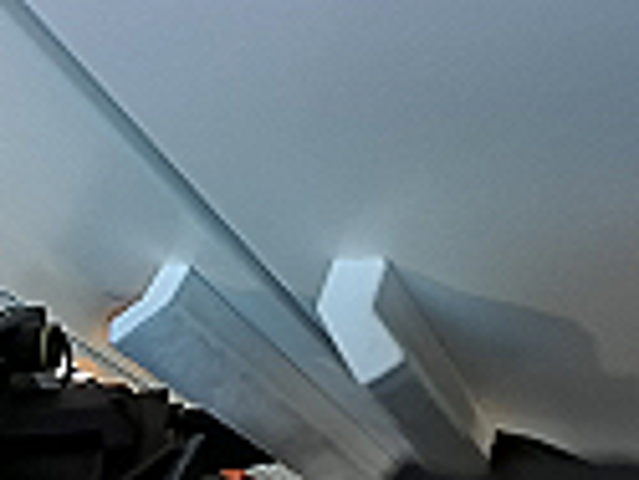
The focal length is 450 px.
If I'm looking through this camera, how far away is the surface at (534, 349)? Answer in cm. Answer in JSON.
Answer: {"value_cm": 10.4}
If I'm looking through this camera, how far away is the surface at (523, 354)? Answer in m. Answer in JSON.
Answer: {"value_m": 0.107}
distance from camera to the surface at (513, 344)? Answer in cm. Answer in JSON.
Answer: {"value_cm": 10.5}
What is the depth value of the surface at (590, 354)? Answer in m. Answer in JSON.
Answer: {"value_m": 0.100}
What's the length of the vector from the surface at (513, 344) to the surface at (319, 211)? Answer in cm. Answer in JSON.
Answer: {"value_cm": 5.4}
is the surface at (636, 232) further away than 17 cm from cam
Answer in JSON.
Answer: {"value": false}
